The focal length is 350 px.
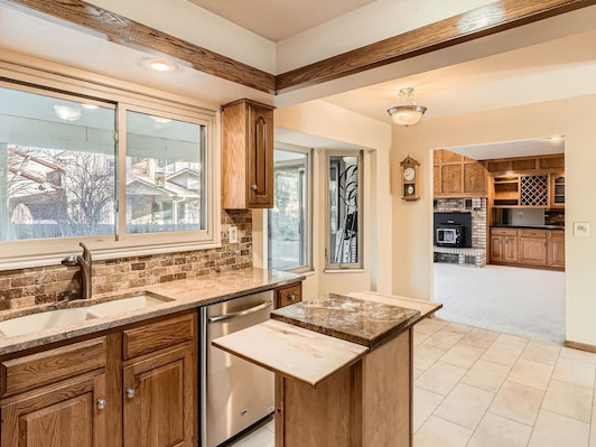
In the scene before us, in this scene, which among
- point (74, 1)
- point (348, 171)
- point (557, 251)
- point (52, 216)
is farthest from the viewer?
point (557, 251)

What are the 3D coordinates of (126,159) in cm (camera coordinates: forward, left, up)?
(230, 109, 41)

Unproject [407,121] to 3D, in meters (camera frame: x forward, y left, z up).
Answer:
(2.95, -0.94, 0.87)

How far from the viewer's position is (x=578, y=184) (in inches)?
128

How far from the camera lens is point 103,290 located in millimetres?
2163

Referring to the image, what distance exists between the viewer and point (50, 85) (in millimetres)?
1953

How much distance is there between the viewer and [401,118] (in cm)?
294

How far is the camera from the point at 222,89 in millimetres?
2288

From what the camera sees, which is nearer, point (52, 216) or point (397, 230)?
point (52, 216)

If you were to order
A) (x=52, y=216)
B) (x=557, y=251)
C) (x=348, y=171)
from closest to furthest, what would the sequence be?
(x=52, y=216)
(x=348, y=171)
(x=557, y=251)

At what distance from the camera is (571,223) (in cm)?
329

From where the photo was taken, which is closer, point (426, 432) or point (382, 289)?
point (426, 432)

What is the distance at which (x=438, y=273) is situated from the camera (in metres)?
7.21

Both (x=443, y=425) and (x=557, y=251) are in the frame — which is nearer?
(x=443, y=425)

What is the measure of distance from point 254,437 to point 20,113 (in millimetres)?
2275

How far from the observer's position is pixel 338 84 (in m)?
2.17

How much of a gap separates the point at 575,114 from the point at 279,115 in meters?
2.85

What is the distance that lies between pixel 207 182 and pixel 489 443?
251cm

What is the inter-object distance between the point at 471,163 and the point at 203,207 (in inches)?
274

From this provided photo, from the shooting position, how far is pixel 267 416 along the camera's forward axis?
243 centimetres

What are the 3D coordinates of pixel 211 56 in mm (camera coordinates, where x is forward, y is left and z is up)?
(1991, 487, 946)

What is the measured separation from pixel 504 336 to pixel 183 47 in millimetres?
4022

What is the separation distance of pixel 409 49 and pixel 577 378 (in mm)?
2947
